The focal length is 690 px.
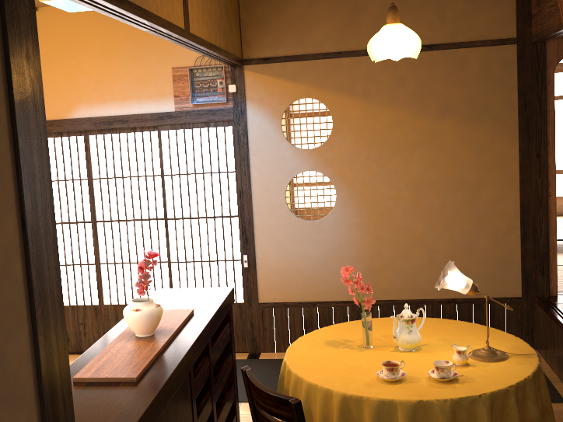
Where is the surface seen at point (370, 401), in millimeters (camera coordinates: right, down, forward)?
(402, 863, 3161)

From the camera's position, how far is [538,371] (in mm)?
3470

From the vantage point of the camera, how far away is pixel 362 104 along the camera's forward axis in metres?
5.59

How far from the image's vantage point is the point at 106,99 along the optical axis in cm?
580

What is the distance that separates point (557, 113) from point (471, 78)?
8.93 metres

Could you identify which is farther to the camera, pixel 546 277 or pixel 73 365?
pixel 546 277

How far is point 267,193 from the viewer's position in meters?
5.77

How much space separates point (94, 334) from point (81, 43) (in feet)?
8.44

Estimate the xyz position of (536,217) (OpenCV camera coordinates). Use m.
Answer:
(2.01, 0.05, 5.56)

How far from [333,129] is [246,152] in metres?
0.74

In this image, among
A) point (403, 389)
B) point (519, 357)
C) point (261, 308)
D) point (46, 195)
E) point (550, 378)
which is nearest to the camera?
point (46, 195)

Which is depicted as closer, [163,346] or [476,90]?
[163,346]

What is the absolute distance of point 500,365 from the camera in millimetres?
3482

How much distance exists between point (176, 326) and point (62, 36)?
3.41 meters

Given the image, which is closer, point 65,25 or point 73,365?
point 73,365

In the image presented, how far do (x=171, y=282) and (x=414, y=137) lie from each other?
7.86 ft

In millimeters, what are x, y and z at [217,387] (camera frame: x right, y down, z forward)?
(-349, 956, 3735)

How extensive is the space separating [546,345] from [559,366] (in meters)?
0.35

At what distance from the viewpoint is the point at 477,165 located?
18.2ft

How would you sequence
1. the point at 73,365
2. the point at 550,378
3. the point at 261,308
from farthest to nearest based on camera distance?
the point at 261,308, the point at 550,378, the point at 73,365

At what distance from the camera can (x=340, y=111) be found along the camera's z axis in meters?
5.61

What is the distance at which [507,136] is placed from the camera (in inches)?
217

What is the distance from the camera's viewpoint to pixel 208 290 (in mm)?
4191
